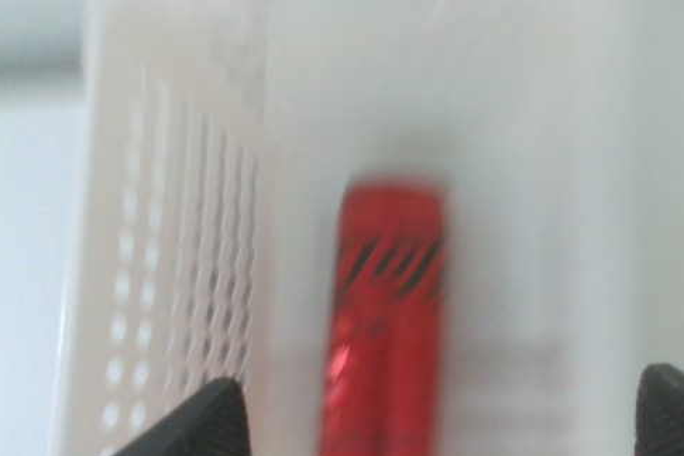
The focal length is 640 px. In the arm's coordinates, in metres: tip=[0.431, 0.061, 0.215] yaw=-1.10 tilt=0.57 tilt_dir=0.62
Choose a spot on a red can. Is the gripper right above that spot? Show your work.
Red can: at (375, 452)
Spot straight below the gripper: (477, 397)
Gap right in the picture ≈ -0.034 m
Gap up in the picture ≈ -0.016 m
Picture right, in the arm's axes = (cos(yaw), sin(yaw)) = (cos(-1.10), sin(-1.10)) = (0.454, -0.891)
Picture up, in the arm's axes = (-sin(yaw), cos(yaw)) = (0.891, 0.454)
Move = gap right × picture right + gap up × picture up = -0.034 × (0.454, -0.891) + (-0.016) × (0.891, 0.454) = (-0.030, 0.023) m
New position = tip + move = (0.431, 0.061) + (-0.030, 0.023) = (0.401, 0.084) m
Distance to move = √((-0.030)² + 0.023²) = 0.038 m
Lined up (within 0.02 m)? 0.038 ≥ 0.02, so no
